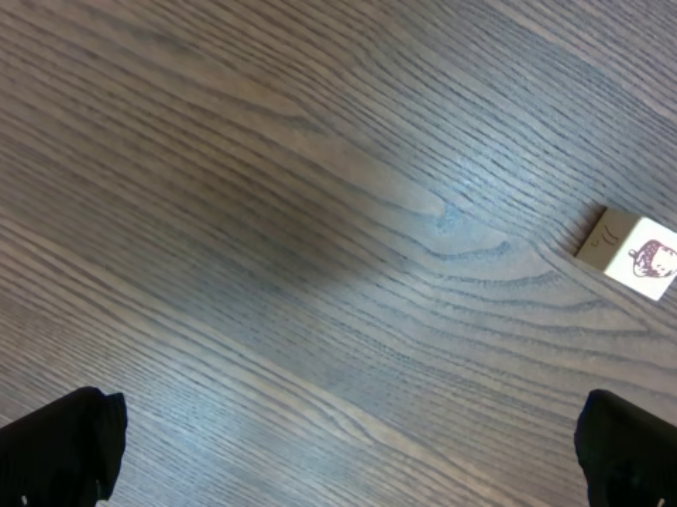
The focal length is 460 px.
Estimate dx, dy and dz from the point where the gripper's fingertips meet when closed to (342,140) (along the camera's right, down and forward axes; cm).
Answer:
(0.4, -9.0, 13.0)

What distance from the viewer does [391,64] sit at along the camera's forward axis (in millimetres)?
217

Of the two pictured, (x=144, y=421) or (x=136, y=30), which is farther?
(x=144, y=421)

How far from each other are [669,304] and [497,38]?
16.8 centimetres

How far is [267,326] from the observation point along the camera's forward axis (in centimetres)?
24.8

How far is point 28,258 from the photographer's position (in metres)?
0.239

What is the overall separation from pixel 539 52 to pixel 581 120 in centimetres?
3.9

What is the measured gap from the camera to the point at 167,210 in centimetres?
23.3

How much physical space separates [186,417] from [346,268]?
5.01 inches

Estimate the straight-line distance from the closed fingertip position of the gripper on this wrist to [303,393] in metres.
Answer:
0.169

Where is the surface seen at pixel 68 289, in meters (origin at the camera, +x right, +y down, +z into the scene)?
(-0.145, 0.019, 0.243)

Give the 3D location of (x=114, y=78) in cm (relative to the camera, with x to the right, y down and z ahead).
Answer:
(-10.8, -8.5, 21.8)

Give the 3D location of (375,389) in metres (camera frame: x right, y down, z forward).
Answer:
(0.021, 0.076, 0.257)

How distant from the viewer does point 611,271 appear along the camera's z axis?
210mm

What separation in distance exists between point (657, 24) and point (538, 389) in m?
0.192

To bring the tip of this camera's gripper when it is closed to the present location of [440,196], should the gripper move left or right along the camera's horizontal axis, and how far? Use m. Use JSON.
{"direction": "right", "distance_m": 0.053}

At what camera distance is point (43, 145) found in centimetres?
22.6

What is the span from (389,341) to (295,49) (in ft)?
0.512

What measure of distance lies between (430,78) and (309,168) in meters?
0.072

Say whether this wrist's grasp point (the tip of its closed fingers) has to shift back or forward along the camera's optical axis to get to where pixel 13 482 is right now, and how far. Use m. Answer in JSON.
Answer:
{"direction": "back", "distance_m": 0.027}

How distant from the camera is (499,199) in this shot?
23.2 centimetres

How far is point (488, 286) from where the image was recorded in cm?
24.3

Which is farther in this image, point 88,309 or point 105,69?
point 88,309

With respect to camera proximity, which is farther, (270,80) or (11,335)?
(11,335)

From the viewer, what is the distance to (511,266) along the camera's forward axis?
0.788 ft
